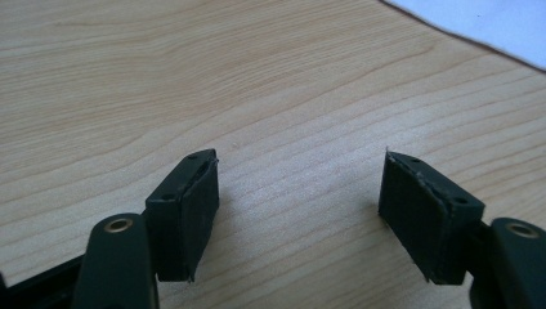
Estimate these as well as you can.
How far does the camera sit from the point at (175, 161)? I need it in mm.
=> 116 mm
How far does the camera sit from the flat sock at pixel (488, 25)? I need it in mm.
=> 158 mm
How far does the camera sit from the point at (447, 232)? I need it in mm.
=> 63 mm
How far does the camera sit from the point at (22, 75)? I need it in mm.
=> 139 mm
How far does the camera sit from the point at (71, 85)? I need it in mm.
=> 137 mm
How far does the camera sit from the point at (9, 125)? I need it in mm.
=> 124 mm
